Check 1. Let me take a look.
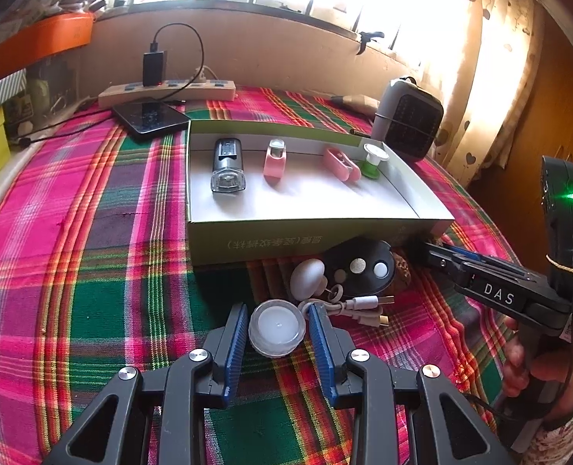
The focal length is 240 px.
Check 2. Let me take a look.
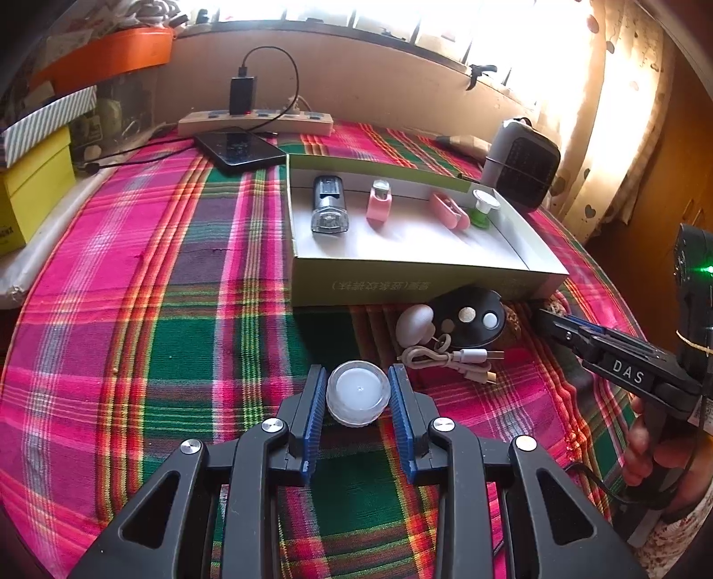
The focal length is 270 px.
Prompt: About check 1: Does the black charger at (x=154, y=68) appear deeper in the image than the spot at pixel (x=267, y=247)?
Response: yes

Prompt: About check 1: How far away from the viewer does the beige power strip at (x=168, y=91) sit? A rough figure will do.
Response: approx. 32 cm

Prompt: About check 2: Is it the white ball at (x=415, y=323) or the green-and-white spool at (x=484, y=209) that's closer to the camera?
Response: the white ball

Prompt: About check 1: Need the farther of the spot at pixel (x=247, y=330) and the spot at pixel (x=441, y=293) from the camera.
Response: the spot at pixel (x=441, y=293)

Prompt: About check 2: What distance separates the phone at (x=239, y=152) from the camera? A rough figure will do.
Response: approx. 26 cm

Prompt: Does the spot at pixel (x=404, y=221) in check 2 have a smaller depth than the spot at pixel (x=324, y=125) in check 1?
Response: yes

